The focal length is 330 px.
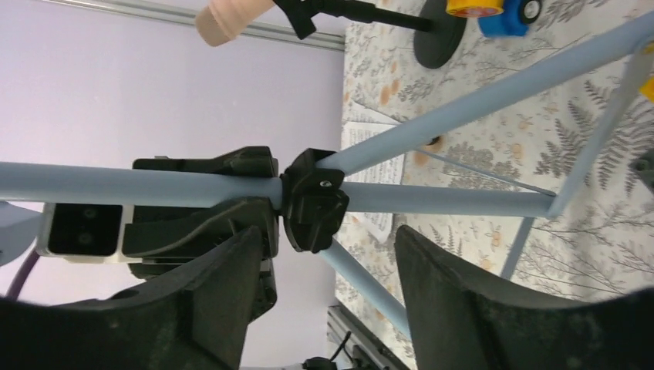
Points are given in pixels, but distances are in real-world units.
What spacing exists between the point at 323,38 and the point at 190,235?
32.59 inches

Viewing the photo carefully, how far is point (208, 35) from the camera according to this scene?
1.330 feet

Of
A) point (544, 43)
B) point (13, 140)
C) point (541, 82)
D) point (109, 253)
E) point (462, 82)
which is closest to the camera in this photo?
point (541, 82)

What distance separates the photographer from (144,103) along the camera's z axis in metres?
0.777

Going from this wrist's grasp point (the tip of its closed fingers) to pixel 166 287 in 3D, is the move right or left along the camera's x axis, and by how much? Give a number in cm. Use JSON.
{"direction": "left", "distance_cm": 3.7}

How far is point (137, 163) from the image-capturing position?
0.228 metres

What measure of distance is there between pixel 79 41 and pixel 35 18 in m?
0.088

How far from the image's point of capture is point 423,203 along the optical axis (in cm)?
21.5

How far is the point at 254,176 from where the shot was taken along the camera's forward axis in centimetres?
18.8

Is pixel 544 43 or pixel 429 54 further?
pixel 429 54

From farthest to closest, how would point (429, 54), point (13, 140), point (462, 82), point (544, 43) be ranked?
point (13, 140)
point (429, 54)
point (462, 82)
point (544, 43)

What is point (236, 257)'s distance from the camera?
0.355 ft

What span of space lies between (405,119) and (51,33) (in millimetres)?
787

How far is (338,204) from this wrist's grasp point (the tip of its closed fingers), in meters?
0.030

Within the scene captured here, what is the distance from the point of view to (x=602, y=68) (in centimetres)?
26.6

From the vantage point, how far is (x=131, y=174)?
0.559ft

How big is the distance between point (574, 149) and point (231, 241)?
0.303 m

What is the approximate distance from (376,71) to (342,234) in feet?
1.281

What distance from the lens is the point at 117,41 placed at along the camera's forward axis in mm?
761

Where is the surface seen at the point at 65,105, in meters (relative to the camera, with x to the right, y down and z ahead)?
(-0.586, -0.185, 0.730)

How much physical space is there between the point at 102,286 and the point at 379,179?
672 mm

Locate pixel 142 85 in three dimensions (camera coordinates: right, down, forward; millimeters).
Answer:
(-441, -242, 776)

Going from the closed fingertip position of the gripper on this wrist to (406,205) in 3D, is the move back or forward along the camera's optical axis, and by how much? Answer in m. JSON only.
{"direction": "forward", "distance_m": 0.063}

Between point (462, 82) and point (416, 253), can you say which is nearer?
point (416, 253)

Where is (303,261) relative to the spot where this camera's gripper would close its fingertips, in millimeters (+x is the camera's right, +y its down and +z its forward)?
(-71, 176, 742)

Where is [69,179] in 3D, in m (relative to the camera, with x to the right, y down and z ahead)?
(-0.126, -0.005, 0.159)

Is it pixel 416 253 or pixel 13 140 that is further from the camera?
pixel 13 140
